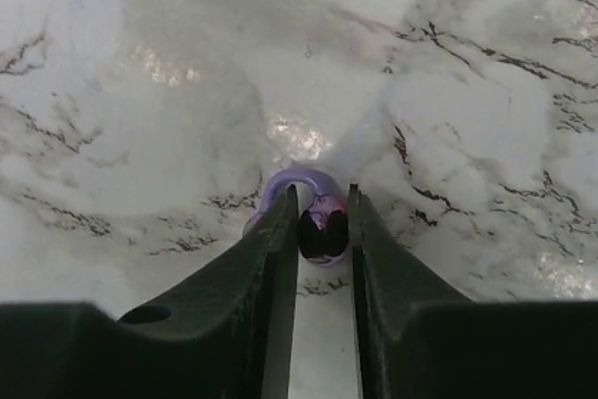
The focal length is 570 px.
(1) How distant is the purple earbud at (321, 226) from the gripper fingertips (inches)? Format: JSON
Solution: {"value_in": 0.2}
